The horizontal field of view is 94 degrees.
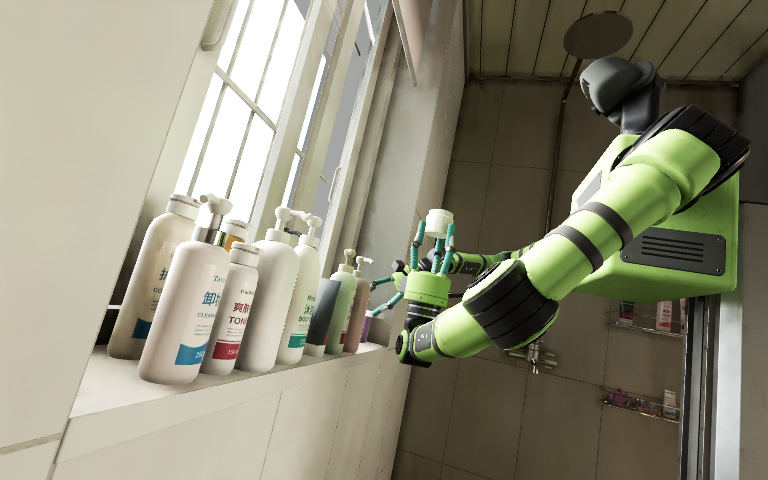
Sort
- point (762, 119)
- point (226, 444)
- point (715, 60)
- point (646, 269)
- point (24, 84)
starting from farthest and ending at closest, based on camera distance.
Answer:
point (715, 60) > point (762, 119) > point (646, 269) > point (226, 444) > point (24, 84)

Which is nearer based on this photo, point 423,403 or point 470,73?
point 423,403

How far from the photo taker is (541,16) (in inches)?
56.99

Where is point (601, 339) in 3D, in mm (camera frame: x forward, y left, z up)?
(1461, -886, -405)

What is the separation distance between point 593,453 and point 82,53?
1787mm

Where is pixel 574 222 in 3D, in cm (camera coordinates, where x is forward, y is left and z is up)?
(42.2, -22.4, 2.1)

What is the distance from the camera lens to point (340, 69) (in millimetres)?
895

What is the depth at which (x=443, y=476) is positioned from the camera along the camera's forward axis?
148.0cm

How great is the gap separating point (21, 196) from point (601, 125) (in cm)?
196.4

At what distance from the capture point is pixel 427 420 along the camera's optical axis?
5.061ft

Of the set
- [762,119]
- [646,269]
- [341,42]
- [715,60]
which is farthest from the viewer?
[715,60]

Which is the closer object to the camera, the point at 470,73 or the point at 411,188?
the point at 411,188

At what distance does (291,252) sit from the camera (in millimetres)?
473

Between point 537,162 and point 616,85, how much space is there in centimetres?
104.9

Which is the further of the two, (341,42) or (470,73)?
(470,73)

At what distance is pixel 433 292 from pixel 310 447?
341mm

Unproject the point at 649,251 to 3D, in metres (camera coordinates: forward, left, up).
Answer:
(0.513, -0.379, -0.016)

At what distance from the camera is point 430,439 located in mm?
1523

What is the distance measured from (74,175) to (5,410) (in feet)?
0.436

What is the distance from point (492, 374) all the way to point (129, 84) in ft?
5.205

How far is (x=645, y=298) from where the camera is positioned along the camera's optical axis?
66.3 cm

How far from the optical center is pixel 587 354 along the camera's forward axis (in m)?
1.460

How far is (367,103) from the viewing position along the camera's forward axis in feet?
3.982
